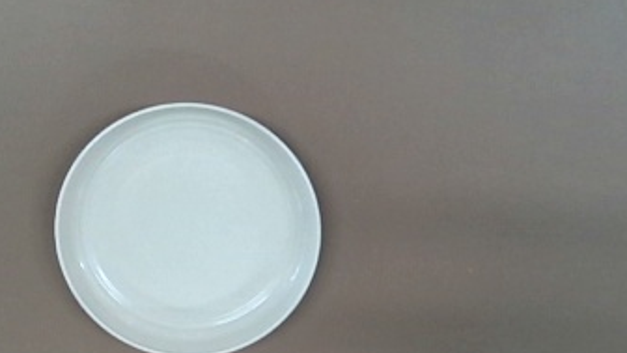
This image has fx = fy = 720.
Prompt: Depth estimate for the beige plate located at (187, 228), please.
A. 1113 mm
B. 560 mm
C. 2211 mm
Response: B.

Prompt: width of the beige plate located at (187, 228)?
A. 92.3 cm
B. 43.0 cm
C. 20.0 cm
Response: C.

